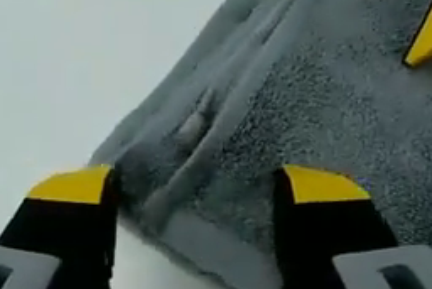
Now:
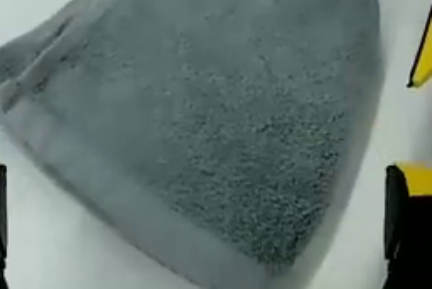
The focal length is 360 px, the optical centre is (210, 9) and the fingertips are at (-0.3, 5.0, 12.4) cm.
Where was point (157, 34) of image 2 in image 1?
[329, 95]
